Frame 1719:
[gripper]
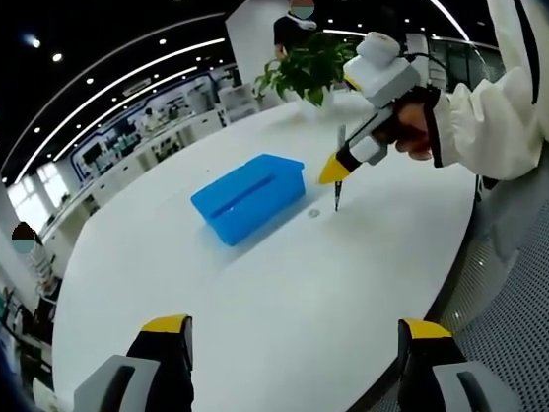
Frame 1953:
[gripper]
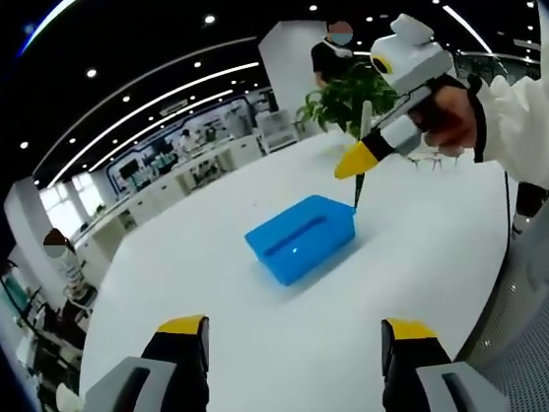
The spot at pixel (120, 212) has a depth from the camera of 93 inches.
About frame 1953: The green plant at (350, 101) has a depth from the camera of 22 inches.
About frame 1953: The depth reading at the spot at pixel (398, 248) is 11 inches.
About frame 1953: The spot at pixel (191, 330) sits 3 inches from the camera.
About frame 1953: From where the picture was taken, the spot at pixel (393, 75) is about 6 inches away.
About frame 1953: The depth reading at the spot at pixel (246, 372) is 8 inches.
